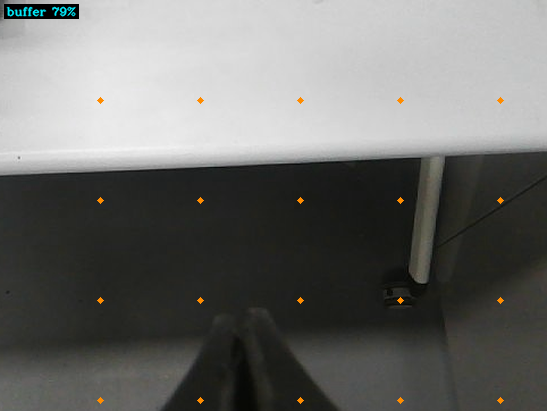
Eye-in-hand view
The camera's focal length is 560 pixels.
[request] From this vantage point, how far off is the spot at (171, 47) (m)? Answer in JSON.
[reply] {"answer_m": 0.406}
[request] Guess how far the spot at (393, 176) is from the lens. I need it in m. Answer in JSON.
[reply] {"answer_m": 1.179}
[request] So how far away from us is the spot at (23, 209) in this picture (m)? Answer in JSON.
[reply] {"answer_m": 1.102}
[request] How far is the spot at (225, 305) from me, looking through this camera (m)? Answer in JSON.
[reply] {"answer_m": 1.082}
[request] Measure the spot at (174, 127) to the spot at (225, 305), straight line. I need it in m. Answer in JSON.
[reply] {"answer_m": 0.739}
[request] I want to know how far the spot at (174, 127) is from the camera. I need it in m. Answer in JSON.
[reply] {"answer_m": 0.386}
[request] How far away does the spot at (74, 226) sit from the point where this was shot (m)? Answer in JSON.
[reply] {"answer_m": 1.099}
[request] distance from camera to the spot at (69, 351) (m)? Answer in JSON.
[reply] {"answer_m": 1.038}
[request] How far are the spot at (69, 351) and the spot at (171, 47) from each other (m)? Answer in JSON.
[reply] {"answer_m": 0.806}
